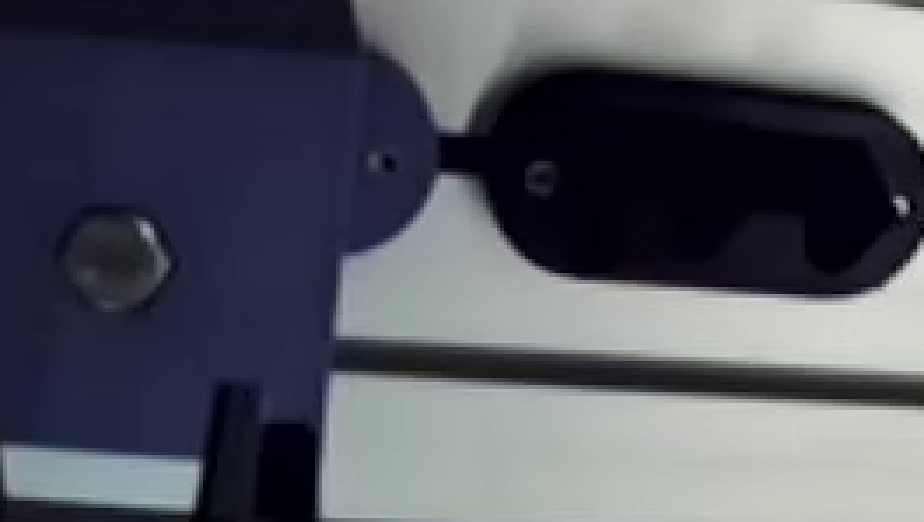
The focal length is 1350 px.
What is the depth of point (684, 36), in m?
0.277
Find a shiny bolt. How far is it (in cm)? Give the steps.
Pixel: (117, 253)
Opposite edges: (61, 261), (173, 261)
Apparent size = 173 − 61 = 112 px
True size ≈ 1.8 cm
Depth = focal length × true size ÷ apparent size = 1350 × 1.8 ÷ 112 = 21.7 cm
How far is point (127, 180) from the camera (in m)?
0.212
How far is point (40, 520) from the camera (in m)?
0.328
